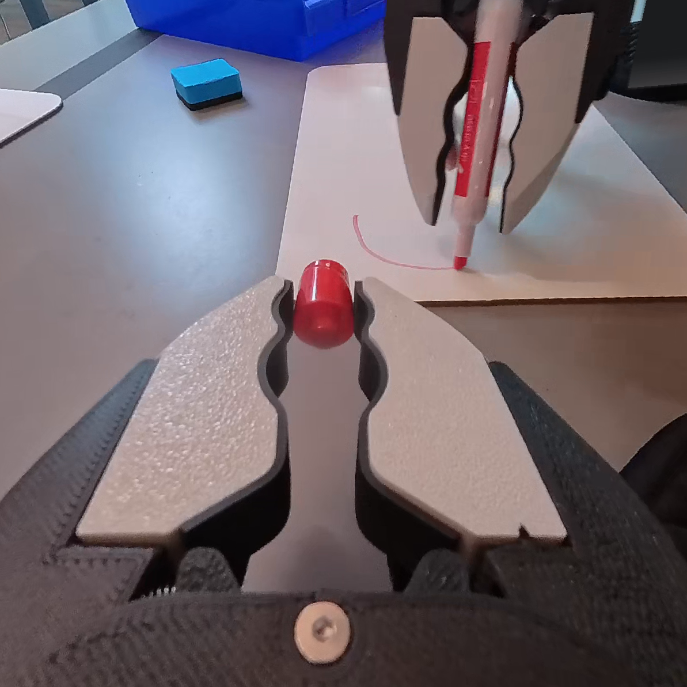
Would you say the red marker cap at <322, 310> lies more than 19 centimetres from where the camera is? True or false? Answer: False.
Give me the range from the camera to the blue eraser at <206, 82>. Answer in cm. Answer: 37.4 centimetres.
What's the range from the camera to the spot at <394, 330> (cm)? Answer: 10.4 centimetres.
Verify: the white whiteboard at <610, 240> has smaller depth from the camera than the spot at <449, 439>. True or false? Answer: False.
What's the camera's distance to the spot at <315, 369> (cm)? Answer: 20.8 centimetres.
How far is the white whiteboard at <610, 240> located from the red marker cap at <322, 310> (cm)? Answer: 20.3 centimetres.
